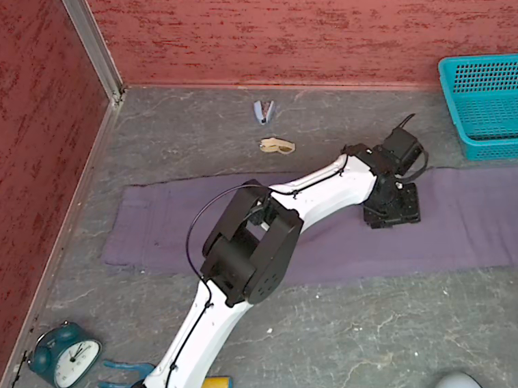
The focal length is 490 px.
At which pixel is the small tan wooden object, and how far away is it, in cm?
(271, 144), 110.4 cm
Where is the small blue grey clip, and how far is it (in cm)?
(262, 109), 117.1 cm
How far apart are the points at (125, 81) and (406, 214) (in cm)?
81.1
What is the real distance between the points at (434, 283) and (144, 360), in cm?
52.5
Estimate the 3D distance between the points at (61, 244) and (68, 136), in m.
0.231
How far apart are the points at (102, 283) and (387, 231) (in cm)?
54.6
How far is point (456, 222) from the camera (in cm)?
100.0
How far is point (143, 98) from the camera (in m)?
1.218
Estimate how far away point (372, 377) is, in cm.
82.1
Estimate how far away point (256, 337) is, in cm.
85.7
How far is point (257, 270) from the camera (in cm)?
58.3
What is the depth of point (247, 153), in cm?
111.1
